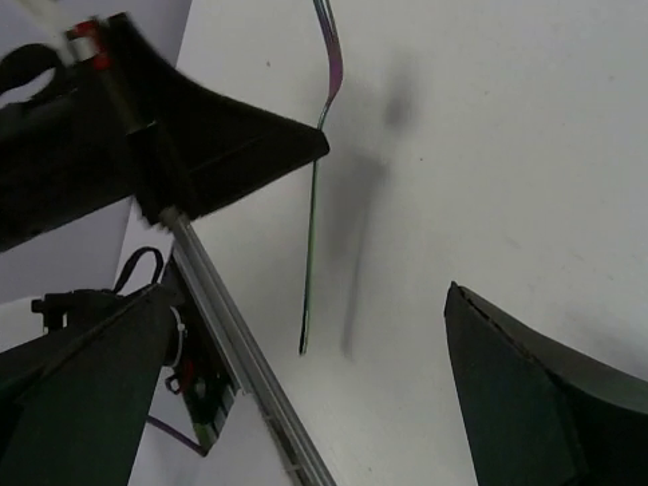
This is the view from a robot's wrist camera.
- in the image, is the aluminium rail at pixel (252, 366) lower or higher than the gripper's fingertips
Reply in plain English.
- The aluminium rail at pixel (252, 366) is lower in the image.
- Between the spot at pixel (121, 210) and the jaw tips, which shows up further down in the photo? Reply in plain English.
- The jaw tips are further down in the photo.
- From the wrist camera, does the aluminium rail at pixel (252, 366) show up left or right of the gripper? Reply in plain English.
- The side of the gripper that the aluminium rail at pixel (252, 366) is on is the left.
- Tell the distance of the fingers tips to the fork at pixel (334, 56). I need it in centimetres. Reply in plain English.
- The gap from the gripper tips to the fork at pixel (334, 56) is around 28 centimetres.
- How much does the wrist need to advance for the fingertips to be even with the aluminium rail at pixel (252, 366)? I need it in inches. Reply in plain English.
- Looking down the gripper's axis, the fingertips are behind the aluminium rail at pixel (252, 366) by 5 inches.
